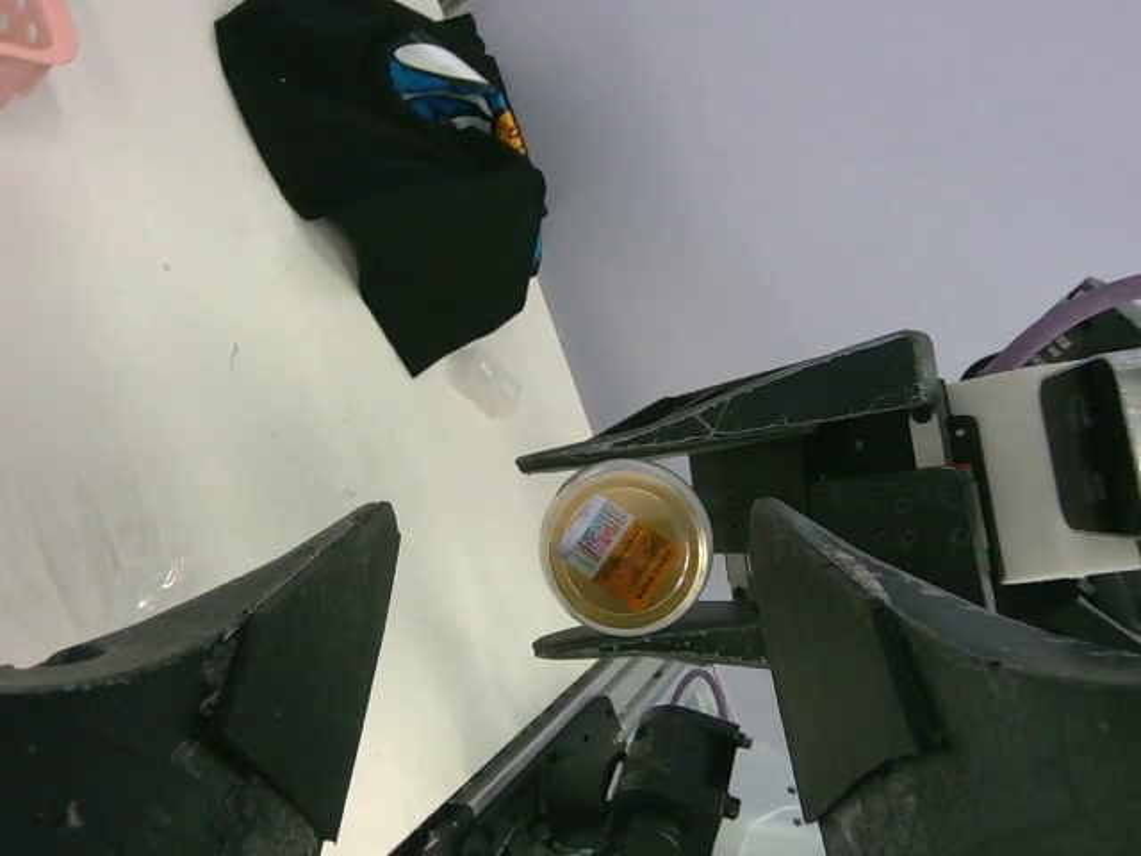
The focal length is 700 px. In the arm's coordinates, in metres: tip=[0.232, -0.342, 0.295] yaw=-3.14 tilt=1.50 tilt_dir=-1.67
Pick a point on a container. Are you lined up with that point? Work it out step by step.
Container: at (628, 534)
Where the gripper would land if lowered straight down: (37, 692)
Gap right in the picture ≈ 0.021 m
Gap up in the picture ≈ 0.004 m
Picture right, in the arm's axes = (cos(yaw), sin(yaw)) = (cos(-3.14), sin(-3.14)) = (-1.000, -0.002)
Picture up, in the arm's axes = (-sin(yaw), cos(yaw)) = (0.002, -1.000)
Move = gap right × picture right + gap up × picture up = 0.021 × (-1.000, -0.002) + 0.004 × (0.002, -1.000) = (-0.021, -0.004) m
Target = tip + move = (0.232, -0.342) + (-0.021, -0.004) = (0.211, -0.346) m
Length of the move = √((-0.021)² + (-0.004)²) = 0.021 m
Lined up (within 0.02 m)? 0.021 ≥ 0.02, so no
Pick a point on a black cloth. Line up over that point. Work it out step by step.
Black cloth: at (434, 204)
Where the gripper would land if lowered straight down: (37, 692)
Gap right in the picture ≈ 0.101 m
Gap up in the picture ≈ 0.346 m
Picture right, in the arm's axes = (cos(yaw), sin(yaw)) = (cos(-3.14), sin(-3.14)) = (-1.000, -0.002)
Picture up, in the arm's axes = (-sin(yaw), cos(yaw)) = (0.002, -1.000)
Move = gap right × picture right + gap up × picture up = 0.101 × (-1.000, -0.002) + 0.346 × (0.002, -1.000) = (-0.100, -0.346) m
Target = tip + move = (0.232, -0.342) + (-0.100, -0.346) = (0.132, -0.688) m
Length of the move = √((-0.100)² + (-0.346)²) = 0.360 m
Lined up to begin with (within 0.02 m)? 0.360 ≥ 0.02, so no
